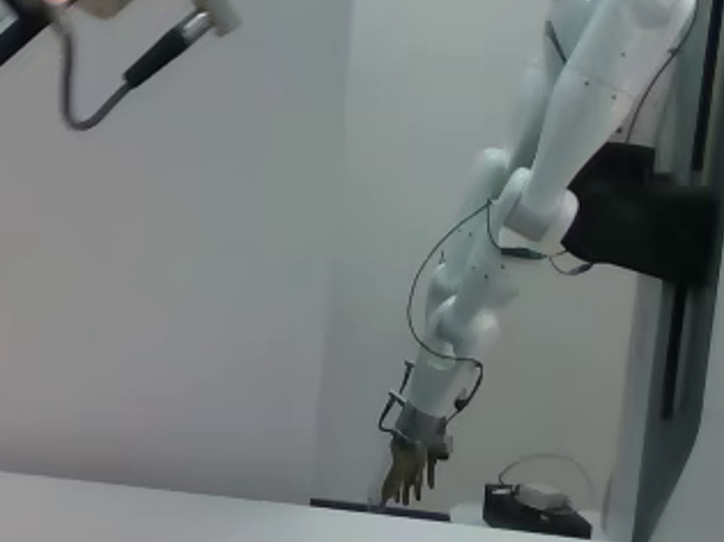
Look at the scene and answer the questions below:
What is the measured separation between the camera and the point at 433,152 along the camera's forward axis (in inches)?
103.33

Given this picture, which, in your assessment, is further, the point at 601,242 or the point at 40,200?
the point at 601,242

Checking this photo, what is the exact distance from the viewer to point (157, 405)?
0.830m

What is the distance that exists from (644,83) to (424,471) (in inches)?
25.89

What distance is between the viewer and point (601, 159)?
2057 mm

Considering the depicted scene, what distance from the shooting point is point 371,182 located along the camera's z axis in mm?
2621

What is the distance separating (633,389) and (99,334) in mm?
1515

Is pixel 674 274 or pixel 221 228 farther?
pixel 674 274

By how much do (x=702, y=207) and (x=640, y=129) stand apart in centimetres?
16.7

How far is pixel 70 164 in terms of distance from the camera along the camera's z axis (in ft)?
2.652

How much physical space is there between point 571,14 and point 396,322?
0.804m

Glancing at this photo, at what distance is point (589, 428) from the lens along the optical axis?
2.614 m

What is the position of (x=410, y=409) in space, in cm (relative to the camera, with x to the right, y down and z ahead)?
(7.0, 20.3, 206.5)

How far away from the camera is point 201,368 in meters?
0.829

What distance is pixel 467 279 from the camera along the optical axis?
1994mm

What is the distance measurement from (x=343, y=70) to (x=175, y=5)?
4.10 inches

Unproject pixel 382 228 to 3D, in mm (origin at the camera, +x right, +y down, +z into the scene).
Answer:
(39, -80, 2640)

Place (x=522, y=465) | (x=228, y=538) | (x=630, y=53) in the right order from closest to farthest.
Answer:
1. (x=228, y=538)
2. (x=630, y=53)
3. (x=522, y=465)

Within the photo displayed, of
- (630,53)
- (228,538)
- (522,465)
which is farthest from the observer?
(522,465)

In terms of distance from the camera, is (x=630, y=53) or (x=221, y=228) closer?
(x=221, y=228)

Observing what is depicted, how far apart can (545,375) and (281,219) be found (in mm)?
1846

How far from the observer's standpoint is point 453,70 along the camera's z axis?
2.597 m

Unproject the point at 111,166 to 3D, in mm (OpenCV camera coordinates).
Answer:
(-146, -61, 810)
